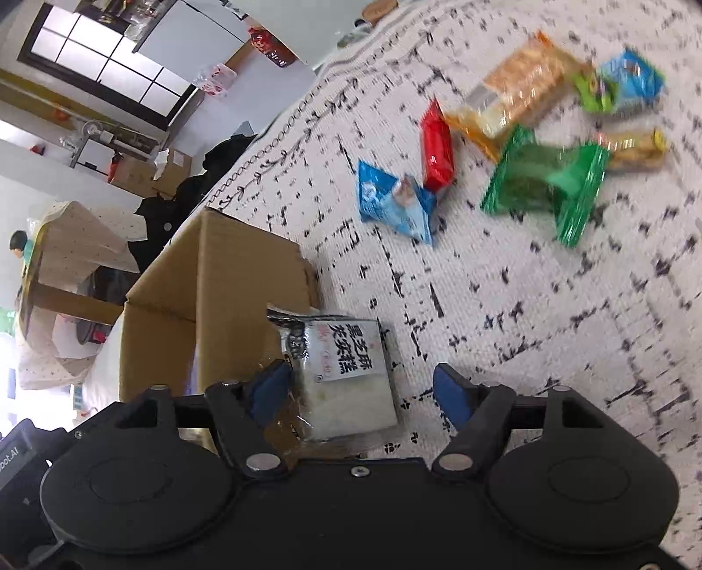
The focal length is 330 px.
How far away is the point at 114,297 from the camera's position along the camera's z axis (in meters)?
1.18

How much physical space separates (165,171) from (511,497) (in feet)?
6.26

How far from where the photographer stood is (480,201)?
167 millimetres

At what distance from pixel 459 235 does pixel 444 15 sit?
0.678 ft

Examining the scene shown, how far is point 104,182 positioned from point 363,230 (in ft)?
5.70

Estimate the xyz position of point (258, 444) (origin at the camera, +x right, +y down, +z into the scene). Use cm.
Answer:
(-2.2, 3.3, 6.2)

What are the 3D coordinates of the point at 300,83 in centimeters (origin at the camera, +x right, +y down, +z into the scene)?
(-25.4, -86.5, 116.9)

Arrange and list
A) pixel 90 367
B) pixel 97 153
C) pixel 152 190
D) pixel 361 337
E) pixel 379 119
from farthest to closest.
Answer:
pixel 97 153 → pixel 152 190 → pixel 90 367 → pixel 379 119 → pixel 361 337

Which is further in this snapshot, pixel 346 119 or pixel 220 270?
pixel 346 119

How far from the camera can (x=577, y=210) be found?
11.4 centimetres

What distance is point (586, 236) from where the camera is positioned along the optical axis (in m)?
0.13

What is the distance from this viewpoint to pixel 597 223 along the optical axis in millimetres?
125

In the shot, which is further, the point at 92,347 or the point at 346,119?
the point at 92,347

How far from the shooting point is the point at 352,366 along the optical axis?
0.444ft

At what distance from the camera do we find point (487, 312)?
15.2 centimetres

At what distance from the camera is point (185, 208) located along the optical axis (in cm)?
119.8

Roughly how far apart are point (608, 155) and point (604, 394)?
106mm

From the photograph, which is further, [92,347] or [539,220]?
[92,347]

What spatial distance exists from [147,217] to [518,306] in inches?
54.81

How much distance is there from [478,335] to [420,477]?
0.11 meters

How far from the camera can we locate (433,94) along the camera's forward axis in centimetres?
19.8

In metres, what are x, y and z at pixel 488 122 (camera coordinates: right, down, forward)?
(0.068, -0.088, 0.149)

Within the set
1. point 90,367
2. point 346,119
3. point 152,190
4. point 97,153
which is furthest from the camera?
point 97,153
